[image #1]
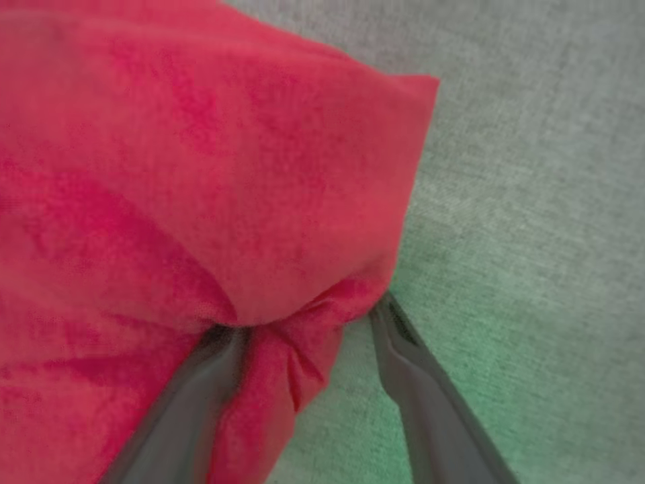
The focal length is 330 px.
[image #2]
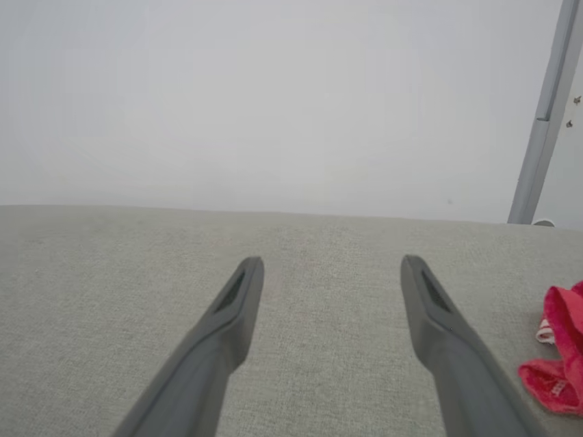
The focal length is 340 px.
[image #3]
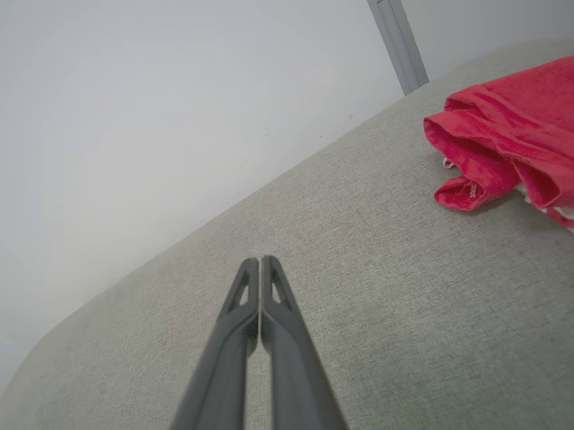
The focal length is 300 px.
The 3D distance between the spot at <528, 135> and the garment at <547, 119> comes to 2.3 cm.
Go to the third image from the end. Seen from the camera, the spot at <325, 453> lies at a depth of 9.4 cm.
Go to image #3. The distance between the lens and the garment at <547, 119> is 19.3 cm.
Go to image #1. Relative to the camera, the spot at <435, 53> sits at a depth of 8.5 cm.
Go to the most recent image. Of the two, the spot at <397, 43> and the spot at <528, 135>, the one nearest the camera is the spot at <528, 135>.
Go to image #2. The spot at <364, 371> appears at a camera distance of 22.7 cm.
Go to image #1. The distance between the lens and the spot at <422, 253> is 8.8 cm.
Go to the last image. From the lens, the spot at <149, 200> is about 52.7 cm away.
